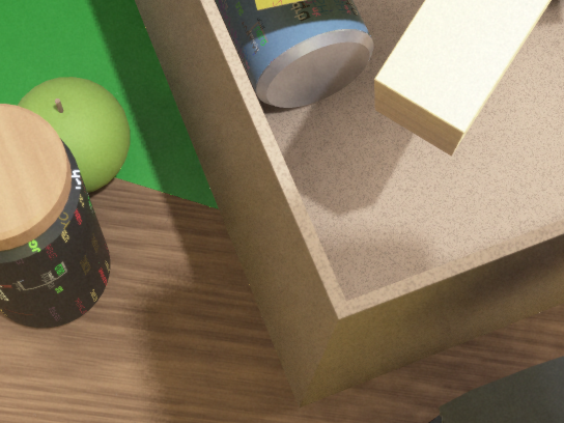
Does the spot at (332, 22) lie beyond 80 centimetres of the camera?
No.
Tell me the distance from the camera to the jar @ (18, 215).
~33.9 centimetres.
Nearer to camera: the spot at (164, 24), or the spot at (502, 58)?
The spot at (502, 58).
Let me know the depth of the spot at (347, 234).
~47.7 centimetres.
